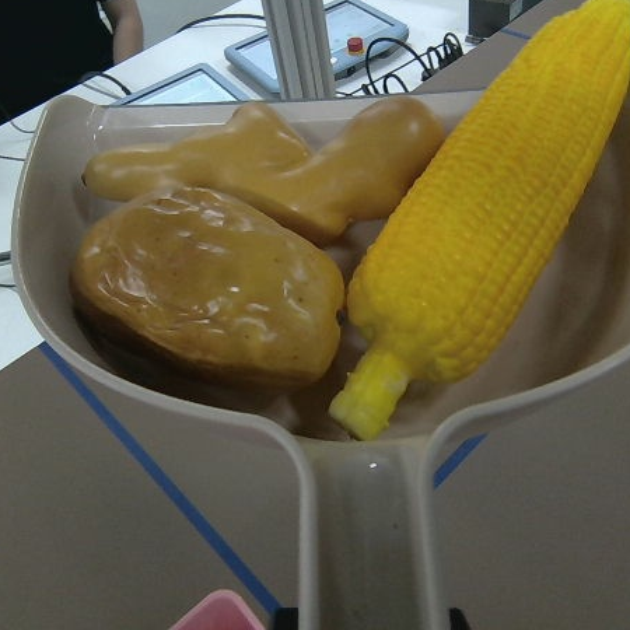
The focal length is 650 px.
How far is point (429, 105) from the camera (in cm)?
22.3
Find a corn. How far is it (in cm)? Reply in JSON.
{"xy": [438, 287], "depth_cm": 17.6}
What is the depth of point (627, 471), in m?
0.50
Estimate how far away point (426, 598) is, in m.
0.12
